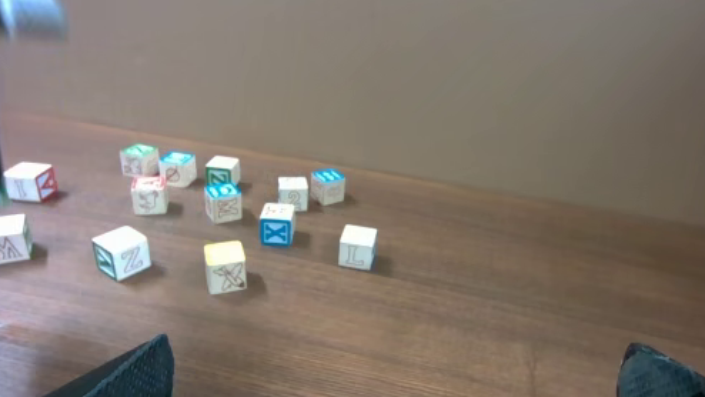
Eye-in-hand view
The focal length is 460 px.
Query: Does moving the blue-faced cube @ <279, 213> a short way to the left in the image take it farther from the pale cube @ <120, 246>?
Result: no
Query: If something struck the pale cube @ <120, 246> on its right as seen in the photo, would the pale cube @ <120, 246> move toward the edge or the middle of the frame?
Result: the edge
